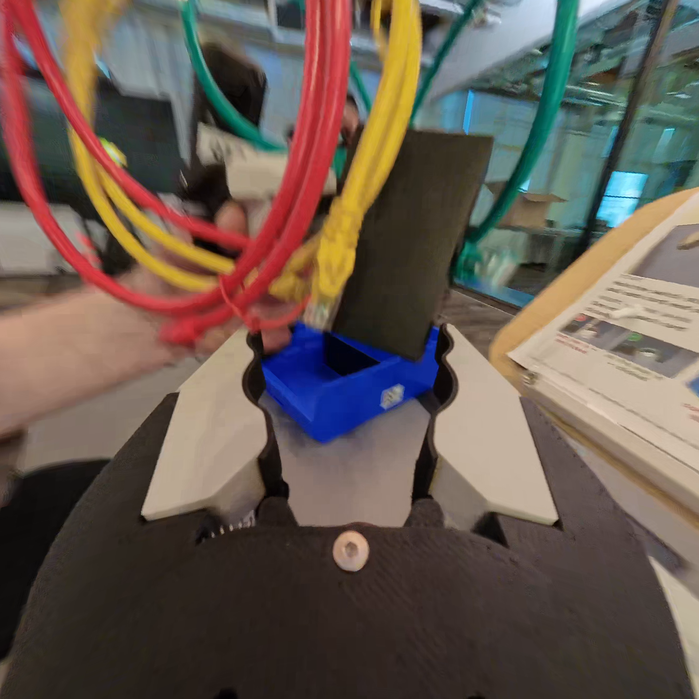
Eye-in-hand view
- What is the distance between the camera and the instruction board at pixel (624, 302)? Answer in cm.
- 23.2 cm
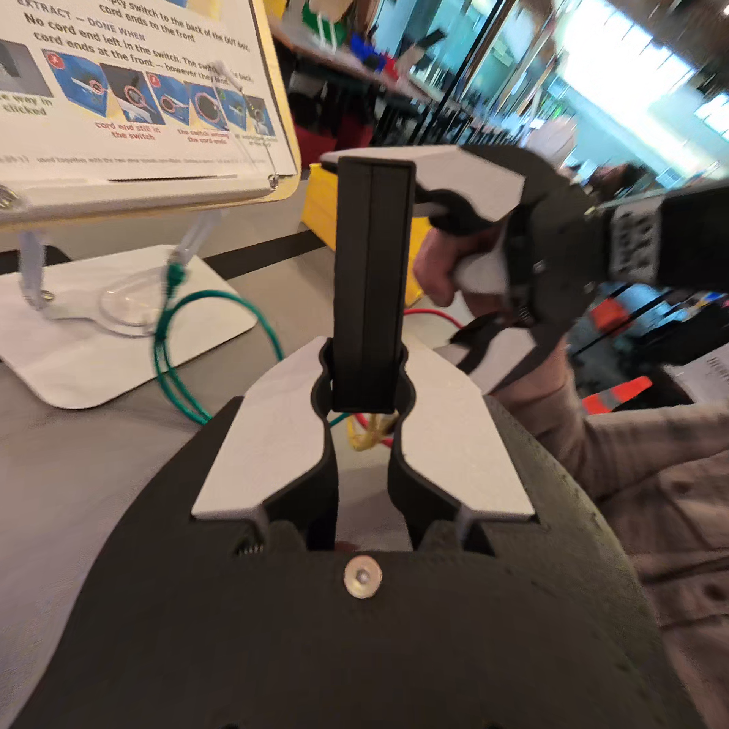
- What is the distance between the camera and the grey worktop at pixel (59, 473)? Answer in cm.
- 23.6 cm
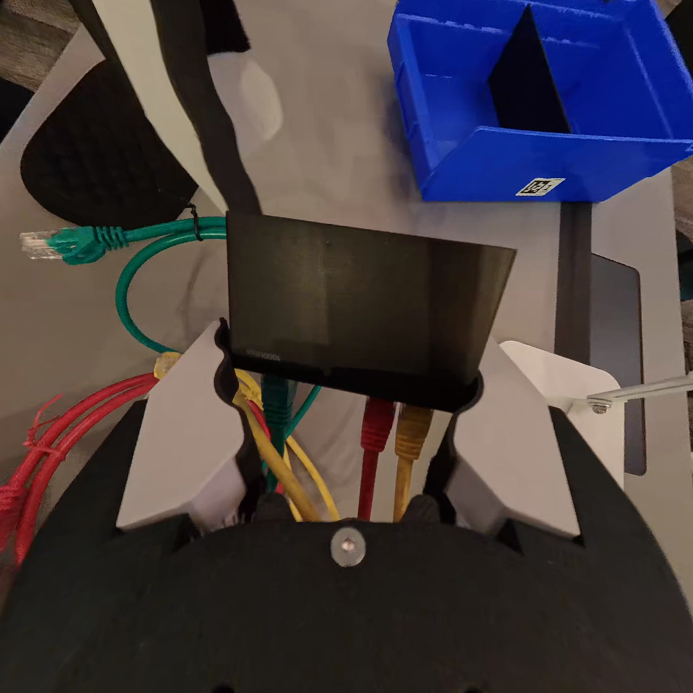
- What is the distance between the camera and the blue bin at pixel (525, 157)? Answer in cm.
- 27.5 cm
